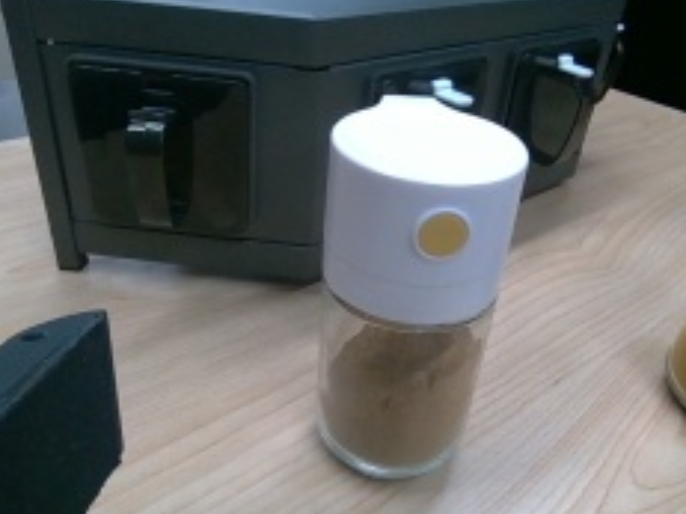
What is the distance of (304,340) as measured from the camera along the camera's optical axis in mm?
371

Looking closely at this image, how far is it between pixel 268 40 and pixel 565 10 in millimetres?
234

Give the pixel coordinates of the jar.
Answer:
[423,283]

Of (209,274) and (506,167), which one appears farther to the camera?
(209,274)

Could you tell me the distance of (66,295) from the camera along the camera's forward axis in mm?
397

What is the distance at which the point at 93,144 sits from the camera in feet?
1.220

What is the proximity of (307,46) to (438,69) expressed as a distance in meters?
0.100

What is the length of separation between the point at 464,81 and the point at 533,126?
9.3 centimetres

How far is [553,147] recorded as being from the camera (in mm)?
491

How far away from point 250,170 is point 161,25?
3.45 inches

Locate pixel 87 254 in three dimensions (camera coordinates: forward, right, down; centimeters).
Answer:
(42.4, -16.7, -0.2)

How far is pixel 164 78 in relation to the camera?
348 mm

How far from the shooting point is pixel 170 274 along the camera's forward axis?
1.390 feet

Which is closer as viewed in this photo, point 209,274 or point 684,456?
point 684,456

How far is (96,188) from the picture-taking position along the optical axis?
1.270 feet

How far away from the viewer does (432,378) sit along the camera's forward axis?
25.4 centimetres

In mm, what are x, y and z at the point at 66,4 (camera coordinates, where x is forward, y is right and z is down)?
(340, -142, -130)
